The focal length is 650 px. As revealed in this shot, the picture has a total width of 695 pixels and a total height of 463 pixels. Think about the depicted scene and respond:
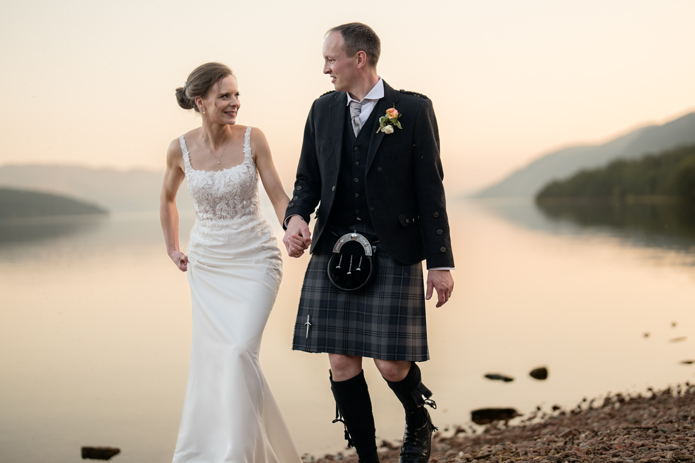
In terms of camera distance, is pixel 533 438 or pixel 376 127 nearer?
pixel 376 127

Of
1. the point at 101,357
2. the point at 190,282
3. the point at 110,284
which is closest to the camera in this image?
the point at 190,282

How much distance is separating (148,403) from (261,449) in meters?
4.17

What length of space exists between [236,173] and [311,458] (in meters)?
2.83

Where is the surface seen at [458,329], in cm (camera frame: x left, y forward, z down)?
(-169, 990, 149)

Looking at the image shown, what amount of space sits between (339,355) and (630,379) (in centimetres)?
496

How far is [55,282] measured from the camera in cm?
1778

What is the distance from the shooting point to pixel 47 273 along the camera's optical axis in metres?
19.5

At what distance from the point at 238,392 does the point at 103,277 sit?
15.4m

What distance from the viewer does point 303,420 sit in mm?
6282

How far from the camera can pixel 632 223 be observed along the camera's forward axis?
36239 mm

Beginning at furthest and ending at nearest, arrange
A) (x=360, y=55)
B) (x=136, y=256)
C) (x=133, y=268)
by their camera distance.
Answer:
(x=136, y=256), (x=133, y=268), (x=360, y=55)

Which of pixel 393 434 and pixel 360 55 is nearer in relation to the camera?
pixel 360 55

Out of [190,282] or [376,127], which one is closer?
[376,127]

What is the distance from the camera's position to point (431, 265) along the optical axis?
3006 mm

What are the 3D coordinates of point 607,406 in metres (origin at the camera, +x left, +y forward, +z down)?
(-2.42, 5.98, 1.63)

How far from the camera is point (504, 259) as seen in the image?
18.2 metres

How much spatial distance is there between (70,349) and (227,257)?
7.57 m

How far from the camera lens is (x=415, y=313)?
306 centimetres

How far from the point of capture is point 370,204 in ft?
9.85

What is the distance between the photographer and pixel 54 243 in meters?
32.2

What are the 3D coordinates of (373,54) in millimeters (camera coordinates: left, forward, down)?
(-123, 3076, -844)

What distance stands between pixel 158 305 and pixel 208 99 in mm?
9871
